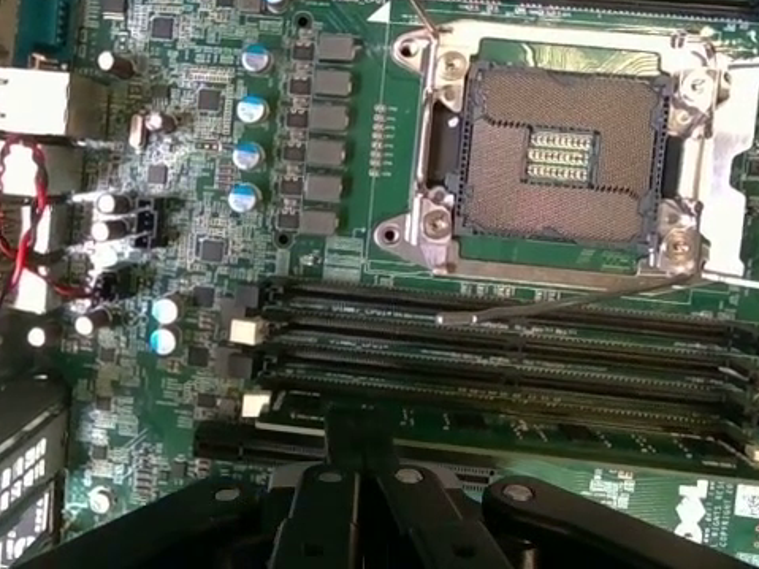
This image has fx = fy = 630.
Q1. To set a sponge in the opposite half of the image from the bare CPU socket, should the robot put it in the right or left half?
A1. Left

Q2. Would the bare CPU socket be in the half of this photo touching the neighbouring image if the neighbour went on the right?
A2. Yes

